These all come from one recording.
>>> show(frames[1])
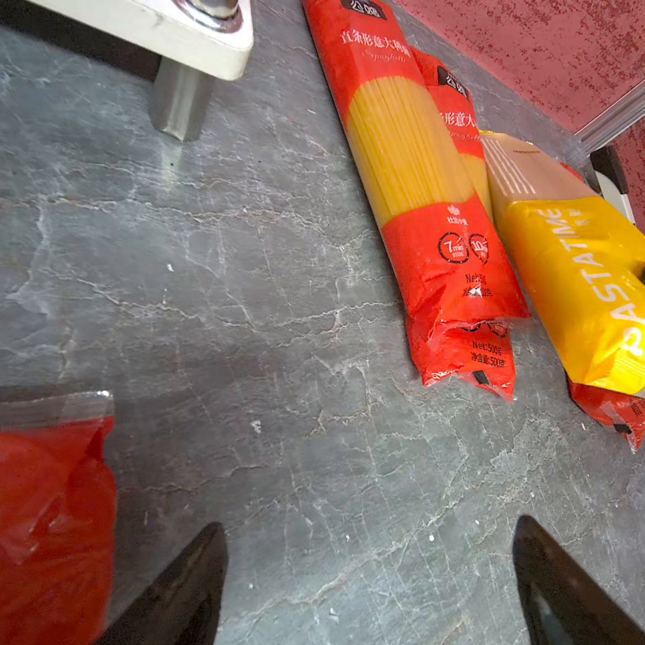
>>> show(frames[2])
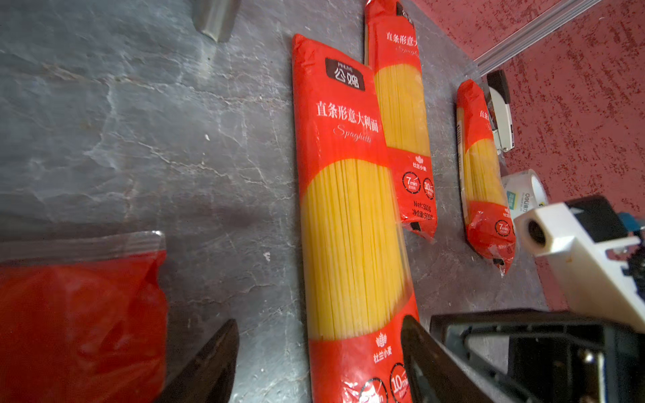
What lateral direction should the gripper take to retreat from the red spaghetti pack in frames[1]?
left
